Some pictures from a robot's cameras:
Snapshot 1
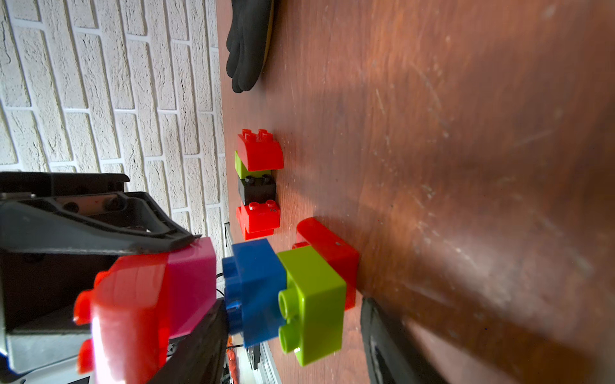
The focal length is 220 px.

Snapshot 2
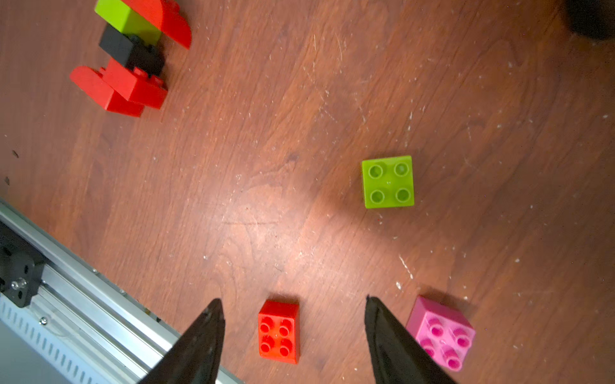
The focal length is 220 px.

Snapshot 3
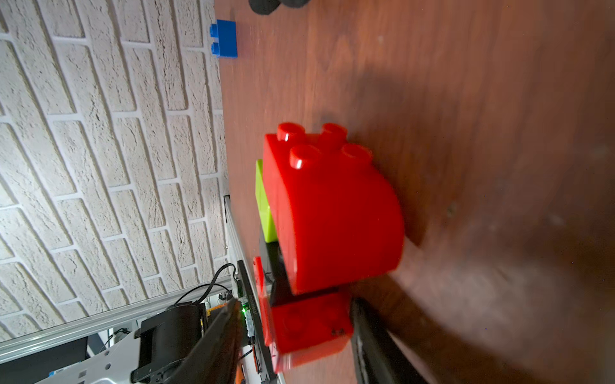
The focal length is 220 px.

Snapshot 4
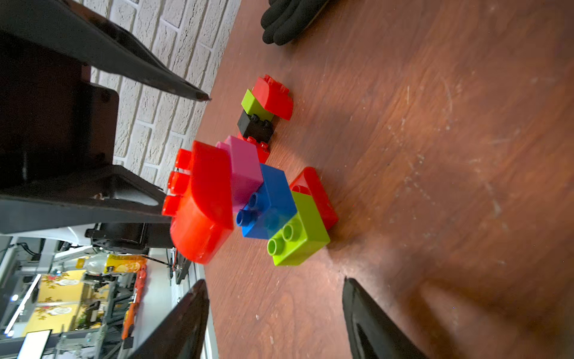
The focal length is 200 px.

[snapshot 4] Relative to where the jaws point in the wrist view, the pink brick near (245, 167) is 4 cm up.
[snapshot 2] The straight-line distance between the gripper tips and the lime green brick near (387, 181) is 10 cm.
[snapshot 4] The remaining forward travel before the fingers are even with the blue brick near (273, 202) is 3 cm.
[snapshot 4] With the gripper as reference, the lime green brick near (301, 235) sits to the right.
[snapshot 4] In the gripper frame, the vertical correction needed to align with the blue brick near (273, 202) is 3 cm up.
